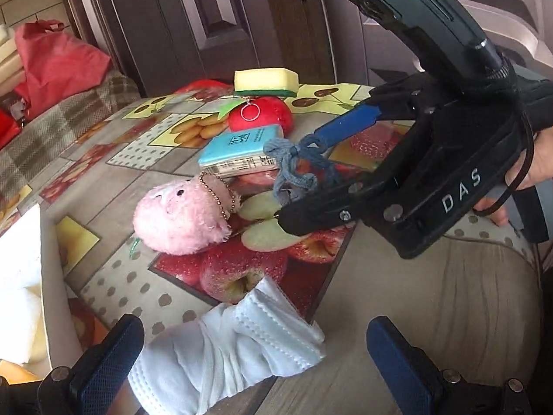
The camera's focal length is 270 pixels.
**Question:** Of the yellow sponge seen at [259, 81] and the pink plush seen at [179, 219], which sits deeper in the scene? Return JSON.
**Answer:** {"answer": "yellow sponge"}

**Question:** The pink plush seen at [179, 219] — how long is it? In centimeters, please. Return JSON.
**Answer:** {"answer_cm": 7.6}

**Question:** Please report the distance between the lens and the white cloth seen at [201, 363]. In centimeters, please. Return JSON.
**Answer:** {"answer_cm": 10.6}

